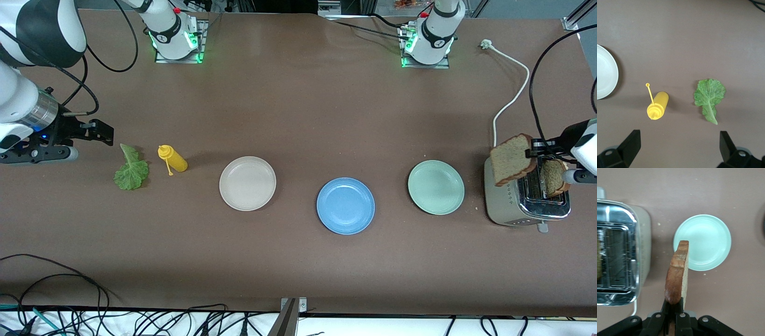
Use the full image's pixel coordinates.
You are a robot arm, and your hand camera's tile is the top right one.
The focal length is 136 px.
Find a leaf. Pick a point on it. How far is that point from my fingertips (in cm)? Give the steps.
Where the fingertips would meet: at (681, 133), depth ≈ 16.4 cm
Leaf: at (708, 96), depth ≈ 49.9 cm
Ahead = object depth − fingertip depth = 49.9 − 16.4 = 33.5 cm
Right of the fingertips ≈ 7.9 cm
Down from the fingertips ≈ -1.6 cm
Total distance = √(ahead² + right² + down²) = √(33.5² + 7.9² + (-1.6)²) = 34.5 cm
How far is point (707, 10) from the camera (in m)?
0.463
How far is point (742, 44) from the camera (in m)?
0.491
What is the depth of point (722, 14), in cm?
46.7
